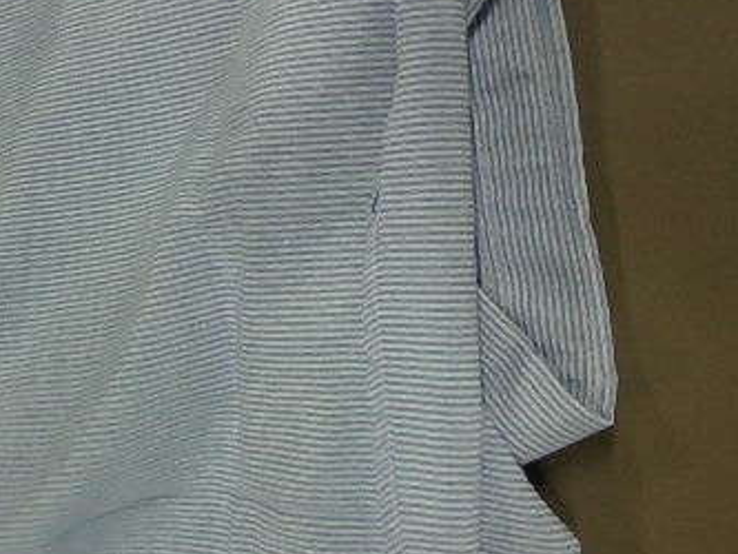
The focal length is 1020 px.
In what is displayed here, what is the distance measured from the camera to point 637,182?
1.067ft

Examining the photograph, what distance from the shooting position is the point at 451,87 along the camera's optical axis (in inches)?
12.52

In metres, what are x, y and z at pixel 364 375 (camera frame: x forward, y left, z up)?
(0.323, 0.002, -0.031)

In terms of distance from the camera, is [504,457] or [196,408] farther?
[196,408]

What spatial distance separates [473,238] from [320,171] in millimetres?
51

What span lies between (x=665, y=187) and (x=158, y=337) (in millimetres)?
173

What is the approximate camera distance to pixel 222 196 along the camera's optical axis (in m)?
0.334

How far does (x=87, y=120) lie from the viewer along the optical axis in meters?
0.377

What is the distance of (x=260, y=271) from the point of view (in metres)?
0.334

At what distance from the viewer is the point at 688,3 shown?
31.9 centimetres

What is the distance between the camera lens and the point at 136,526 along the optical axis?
0.370m

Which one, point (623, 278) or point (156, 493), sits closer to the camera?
point (623, 278)

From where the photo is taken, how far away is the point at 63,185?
381mm

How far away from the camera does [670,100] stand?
1.055 feet

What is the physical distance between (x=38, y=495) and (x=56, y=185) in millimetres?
119

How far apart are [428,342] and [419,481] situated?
42 millimetres

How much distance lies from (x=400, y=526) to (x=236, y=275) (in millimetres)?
94

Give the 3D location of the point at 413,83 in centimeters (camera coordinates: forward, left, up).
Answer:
(31.9, -1.4, 6.0)

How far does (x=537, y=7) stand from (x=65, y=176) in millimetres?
183

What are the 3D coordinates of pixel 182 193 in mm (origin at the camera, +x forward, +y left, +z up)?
(347, 64, 28)
